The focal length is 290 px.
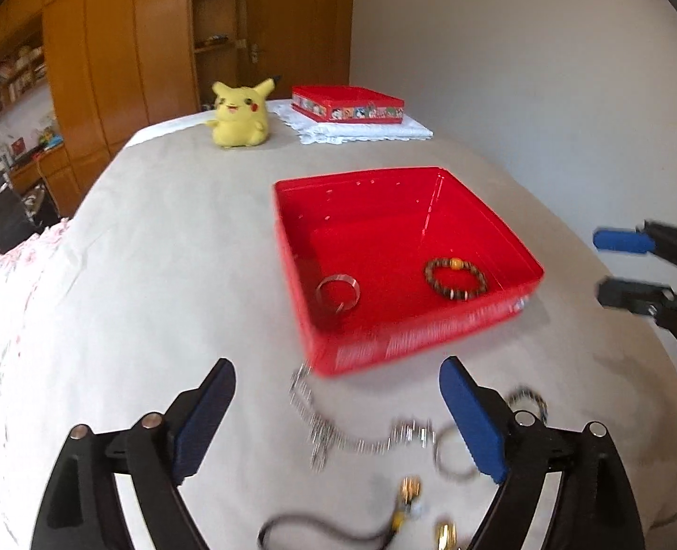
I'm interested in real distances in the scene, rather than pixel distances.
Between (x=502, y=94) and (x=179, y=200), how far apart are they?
4.324ft

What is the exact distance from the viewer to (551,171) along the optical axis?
874 mm

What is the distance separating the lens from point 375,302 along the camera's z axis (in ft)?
0.966

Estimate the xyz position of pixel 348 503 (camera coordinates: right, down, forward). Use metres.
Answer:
(0.007, 0.166, 0.162)

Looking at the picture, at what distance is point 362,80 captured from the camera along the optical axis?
207.3cm

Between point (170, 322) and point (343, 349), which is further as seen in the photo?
point (170, 322)

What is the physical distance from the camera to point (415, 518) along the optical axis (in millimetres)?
151

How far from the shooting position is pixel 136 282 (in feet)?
0.965

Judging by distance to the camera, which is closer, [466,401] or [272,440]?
[466,401]

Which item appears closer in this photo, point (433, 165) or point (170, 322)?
point (170, 322)

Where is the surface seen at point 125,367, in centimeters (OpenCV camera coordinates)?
(-21.2, 9.1, 21.9)

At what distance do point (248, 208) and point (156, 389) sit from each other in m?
0.280

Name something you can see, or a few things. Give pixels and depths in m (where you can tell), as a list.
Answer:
- silver bangle (338,290)
- silver chain (370,447)
- brown bead bracelet (455,278)
- ring (455,459)
- red tray (432,337): 0.234 m
- yellow plush toy (241,114): 0.495 m

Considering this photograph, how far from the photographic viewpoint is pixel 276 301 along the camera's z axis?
287 mm

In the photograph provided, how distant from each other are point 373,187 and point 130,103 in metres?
1.988

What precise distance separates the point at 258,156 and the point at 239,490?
55.4 cm

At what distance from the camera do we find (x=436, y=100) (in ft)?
4.483

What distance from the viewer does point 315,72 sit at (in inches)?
84.79
